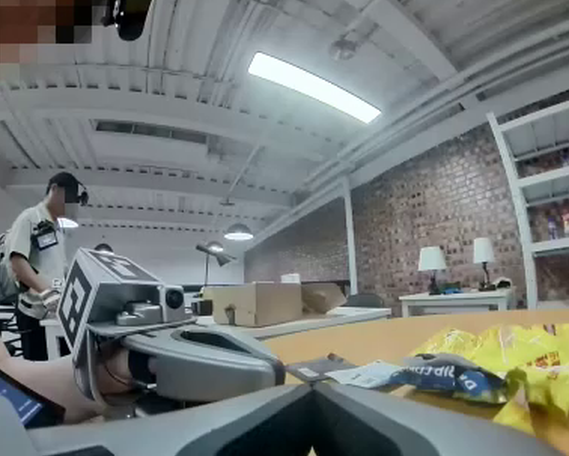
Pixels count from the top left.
distance from camera to the spot at 225,69: 206 cm
depth to the spot at 214,298: 78 cm
the spot at 315,116 distance from the spot at 315,110: 11 cm
the spot at 225,69 to the spot at 211,217 dist: 420 cm
depth reading for the spot at 315,110: 265 cm
